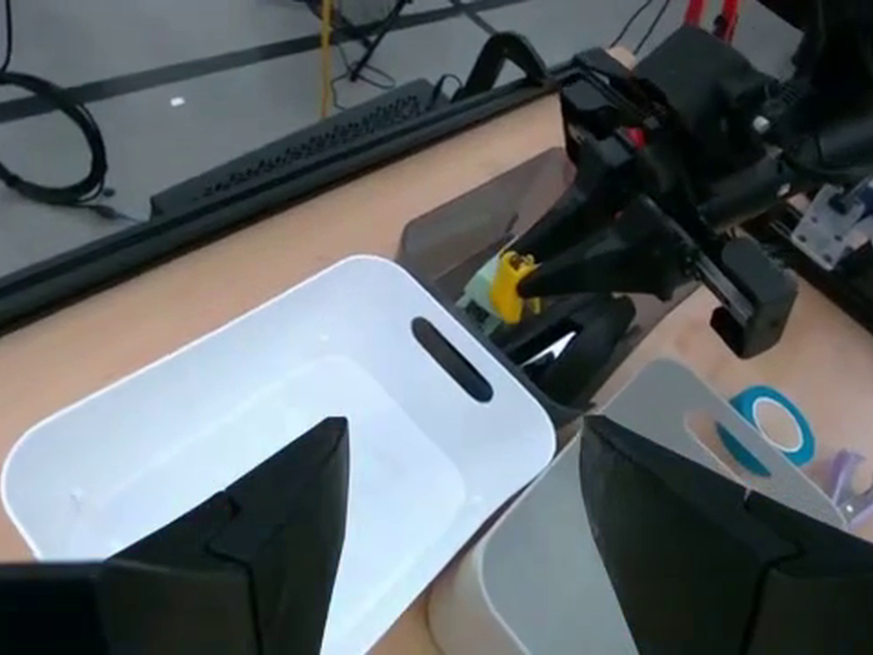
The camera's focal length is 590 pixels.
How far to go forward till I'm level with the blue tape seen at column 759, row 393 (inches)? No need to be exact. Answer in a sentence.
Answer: Counting only the direction the gripper points, the blue tape seen at column 759, row 393 is ahead of the jaw tips by 11 inches.
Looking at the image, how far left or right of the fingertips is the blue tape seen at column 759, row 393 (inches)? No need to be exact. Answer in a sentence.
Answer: Lining my fingers up with the blue tape seen at column 759, row 393 takes a sideways move of 10 inches right.
